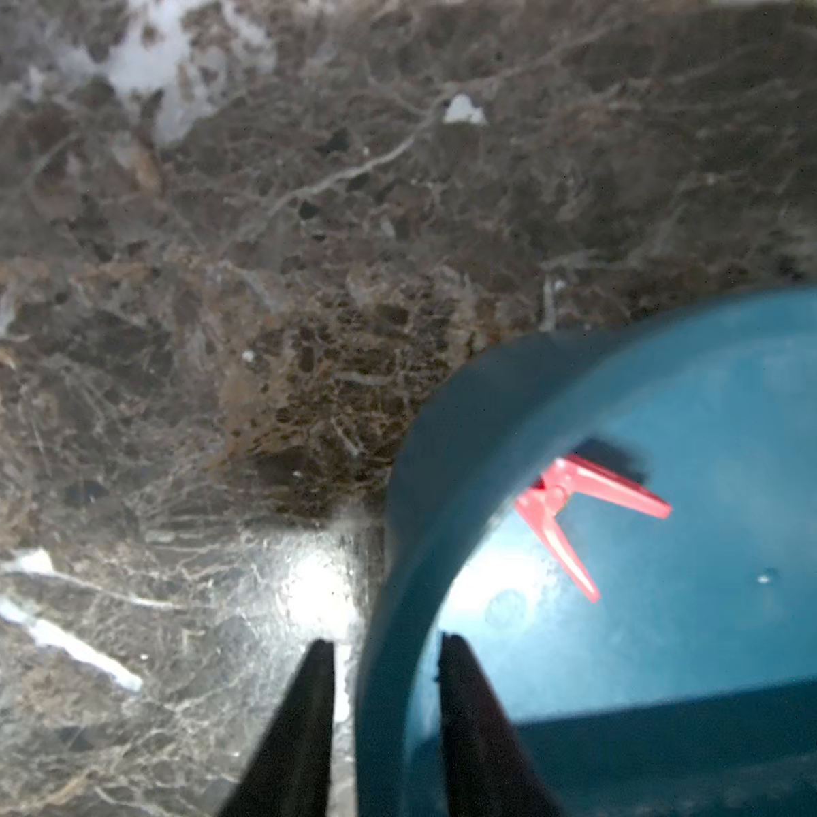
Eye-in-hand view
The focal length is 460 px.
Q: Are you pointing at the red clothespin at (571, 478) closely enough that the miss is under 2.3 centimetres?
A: No.
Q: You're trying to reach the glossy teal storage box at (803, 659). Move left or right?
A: For the glossy teal storage box at (803, 659), it's right.
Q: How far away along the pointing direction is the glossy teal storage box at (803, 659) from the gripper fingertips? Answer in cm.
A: Around 2.9 centimetres to go.
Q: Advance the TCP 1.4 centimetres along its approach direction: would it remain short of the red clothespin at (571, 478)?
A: Yes.
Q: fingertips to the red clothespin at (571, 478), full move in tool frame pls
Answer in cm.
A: In the end effector's own frame, reaching the red clothespin at (571, 478) takes a move of 4.6 centimetres right, 2.2 centimetres up and 2.8 centimetres forward.
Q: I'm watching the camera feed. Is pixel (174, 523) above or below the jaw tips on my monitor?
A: In the frame, pixel (174, 523) is above the jaw tips.
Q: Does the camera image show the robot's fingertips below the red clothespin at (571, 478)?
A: Yes.
